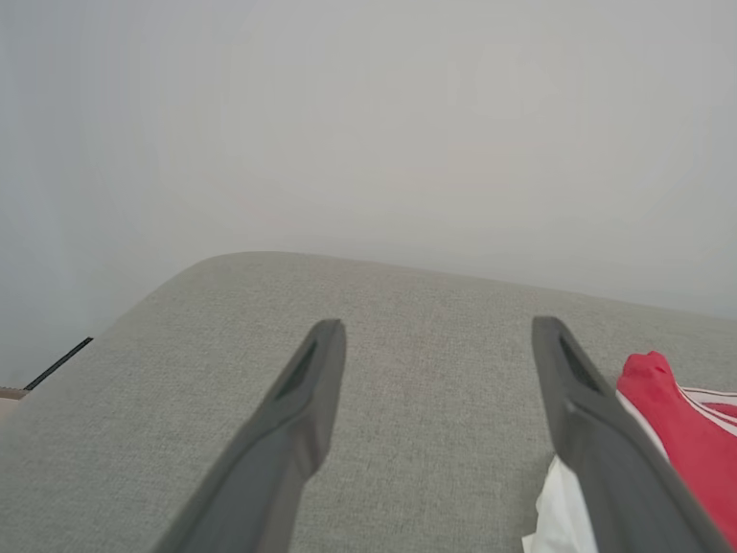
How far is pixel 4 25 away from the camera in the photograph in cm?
63.0

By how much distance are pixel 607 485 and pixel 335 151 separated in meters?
0.579

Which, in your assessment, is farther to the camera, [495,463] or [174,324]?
[174,324]

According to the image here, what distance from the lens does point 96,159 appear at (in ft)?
2.310

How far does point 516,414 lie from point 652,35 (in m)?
0.431

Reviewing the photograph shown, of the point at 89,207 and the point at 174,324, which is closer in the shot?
the point at 174,324

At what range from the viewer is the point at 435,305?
0.410m

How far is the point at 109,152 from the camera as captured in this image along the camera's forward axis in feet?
2.269

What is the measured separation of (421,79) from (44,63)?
487 mm

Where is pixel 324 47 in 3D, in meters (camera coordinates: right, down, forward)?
(-0.051, -0.263, 0.542)

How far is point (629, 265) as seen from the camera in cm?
58.8

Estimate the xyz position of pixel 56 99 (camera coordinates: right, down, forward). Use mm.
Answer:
(-410, -235, 668)

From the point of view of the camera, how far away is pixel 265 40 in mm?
555

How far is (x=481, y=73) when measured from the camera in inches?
20.16

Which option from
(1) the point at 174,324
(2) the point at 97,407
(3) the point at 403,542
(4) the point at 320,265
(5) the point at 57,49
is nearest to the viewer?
(3) the point at 403,542

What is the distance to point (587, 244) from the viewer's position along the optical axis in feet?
1.925

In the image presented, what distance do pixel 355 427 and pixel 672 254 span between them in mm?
500

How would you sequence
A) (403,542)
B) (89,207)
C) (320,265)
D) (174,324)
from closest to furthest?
(403,542) < (174,324) < (320,265) < (89,207)

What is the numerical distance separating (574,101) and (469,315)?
29.8 cm

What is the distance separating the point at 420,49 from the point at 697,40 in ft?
0.988

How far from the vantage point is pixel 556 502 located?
0.728 ft

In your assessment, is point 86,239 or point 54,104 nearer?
point 54,104

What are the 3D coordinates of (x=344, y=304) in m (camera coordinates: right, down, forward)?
(-0.020, 0.024, 0.413)
